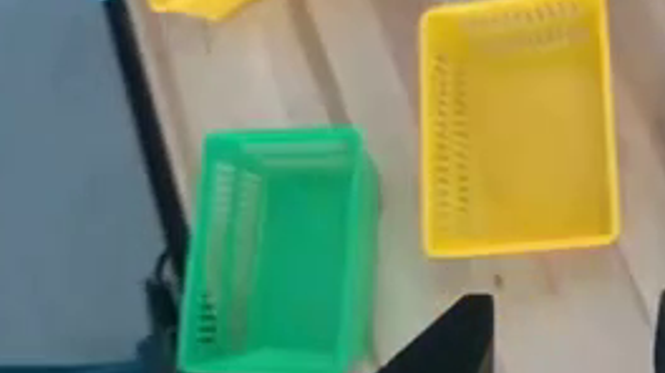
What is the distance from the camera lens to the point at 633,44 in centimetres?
48.8

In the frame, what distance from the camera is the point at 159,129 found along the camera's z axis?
0.659 metres

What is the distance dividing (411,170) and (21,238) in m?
1.544

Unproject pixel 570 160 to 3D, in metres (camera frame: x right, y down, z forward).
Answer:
(0.149, -0.017, 0.490)

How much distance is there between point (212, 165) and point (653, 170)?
0.940 ft

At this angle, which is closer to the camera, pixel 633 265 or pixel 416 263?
pixel 633 265

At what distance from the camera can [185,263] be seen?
0.618 meters

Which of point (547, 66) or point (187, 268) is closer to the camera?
point (547, 66)

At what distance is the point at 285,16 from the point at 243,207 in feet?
0.490

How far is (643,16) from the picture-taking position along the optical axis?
489 millimetres

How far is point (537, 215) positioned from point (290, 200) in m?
0.177

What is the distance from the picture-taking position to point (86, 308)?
1.790 meters

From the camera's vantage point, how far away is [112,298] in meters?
1.763

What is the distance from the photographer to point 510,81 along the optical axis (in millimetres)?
520

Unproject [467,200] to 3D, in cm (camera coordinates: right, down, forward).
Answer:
(8.7, 0.9, 51.1)

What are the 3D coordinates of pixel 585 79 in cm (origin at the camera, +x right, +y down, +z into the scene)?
(16.0, -6.8, 49.6)

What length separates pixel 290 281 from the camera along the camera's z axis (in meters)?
0.568

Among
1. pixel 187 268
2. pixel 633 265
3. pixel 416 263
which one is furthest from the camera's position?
pixel 187 268

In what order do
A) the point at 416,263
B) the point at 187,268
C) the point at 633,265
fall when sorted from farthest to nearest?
the point at 187,268, the point at 416,263, the point at 633,265

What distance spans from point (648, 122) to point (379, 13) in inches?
8.26

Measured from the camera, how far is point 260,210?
23.09 inches

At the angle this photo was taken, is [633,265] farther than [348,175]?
No

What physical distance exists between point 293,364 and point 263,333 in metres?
0.059
